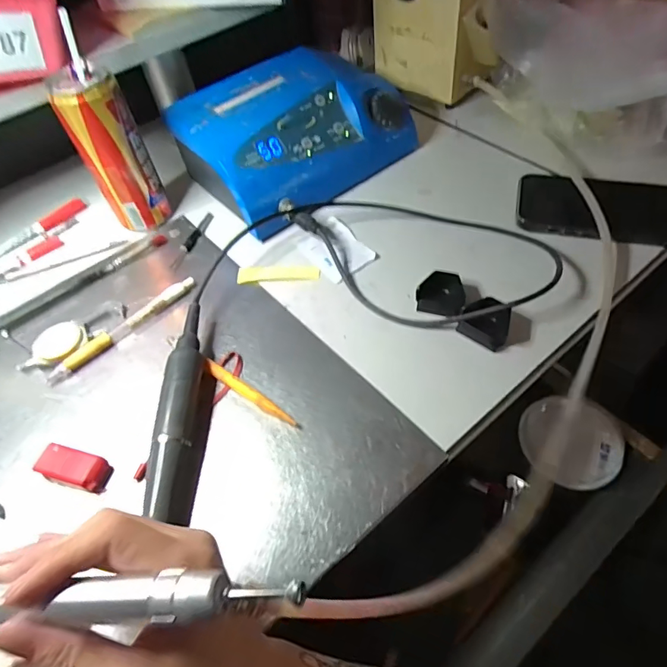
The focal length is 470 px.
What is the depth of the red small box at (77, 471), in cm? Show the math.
Edges: (38, 457), (109, 478)
True span ≈ 5.0 cm
Span in pixels = √((109 − 38)² + (478 − 457)²) = 74 px
Distance = focal length × true span / span in pixels = 470 × 5.0 / 74 = 31.8 cm
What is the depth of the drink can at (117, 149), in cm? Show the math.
Edges: (69, 68), (149, 230)
True span ≈ 16.7 cm
Span in pixels = √((149 − 69)² + (230 − 68)²) = 181 px
Distance = focal length × true span / span in pixels = 470 × 16.7 / 181 = 43.4 cm
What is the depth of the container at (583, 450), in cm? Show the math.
Edges: (519, 443), (625, 443)
True span ≈ 9.2 cm
Span in pixels = 625 − 519 = 106 px
Distance = focal length × true span / span in pixels = 470 × 9.2 / 106 = 40.8 cm
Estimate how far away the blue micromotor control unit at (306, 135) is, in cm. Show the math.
Edges: (191, 176), (394, 86)
True span ≈ 23.2 cm
Span in pixels = √((394 − 191)² + (176 − 86)²) = 222 px
Distance = focal length × true span / span in pixels = 470 × 23.2 / 222 = 49.1 cm
